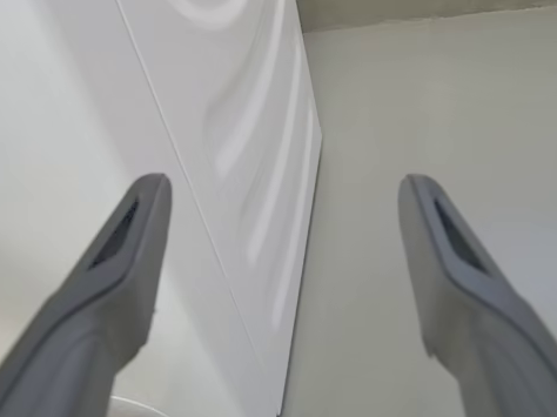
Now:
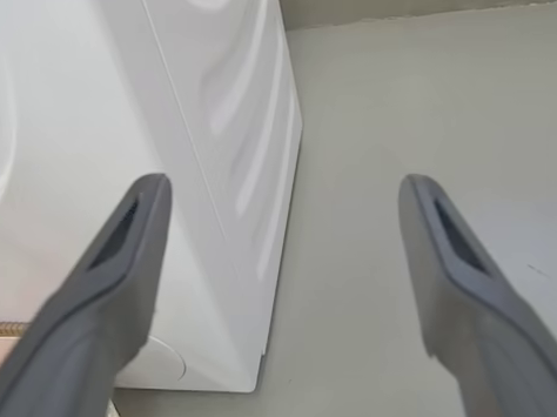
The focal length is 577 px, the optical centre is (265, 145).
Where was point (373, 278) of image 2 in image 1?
[401, 323]
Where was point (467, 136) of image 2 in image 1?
[504, 155]
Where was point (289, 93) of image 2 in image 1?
[307, 107]
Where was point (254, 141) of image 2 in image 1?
[268, 172]
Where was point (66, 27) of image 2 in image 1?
[23, 69]
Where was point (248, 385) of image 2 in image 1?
out of view
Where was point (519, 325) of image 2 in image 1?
on the gripper
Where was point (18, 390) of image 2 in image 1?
on the gripper
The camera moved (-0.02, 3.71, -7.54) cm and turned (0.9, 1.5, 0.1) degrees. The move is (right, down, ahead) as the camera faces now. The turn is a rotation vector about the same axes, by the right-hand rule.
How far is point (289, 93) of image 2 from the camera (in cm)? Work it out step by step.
Same point in image 1: (307, 107)
Lens distortion: small
Without the rotation = (307, 107) rotated by (-0.9, -1.5, -0.1) degrees = (292, 116)
Parallax in y = 116 - 93 = 23 px
Pixels from centre = 116 - 145 = -29 px
Depth = (focal length × move down - pixels from centre × move ahead) / parallax = (577 × 3.71 - (-29) × (-7.54)) / 23 = (2140.67 - 218.66) / 23 = 1922.01 / 23 = 83.6 cm
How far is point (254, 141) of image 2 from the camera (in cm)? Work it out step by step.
Same point in image 1: (268, 172)
Lens distortion: small
Without the rotation = (268, 172) rotated by (-0.9, -1.5, -0.1) degrees = (253, 181)
Parallax in y = 181 - 141 = 40 px
Pixels from centre = 181 - 145 = 36 px
Depth = (focal length × move down - pixels from centre × move ahead) / parallax = (577 × 3.71 - 36 × (-7.54)) / 40 = (2140.67 - (-271.44)) / 40 = 2412.11 / 40 = 60.3 cm
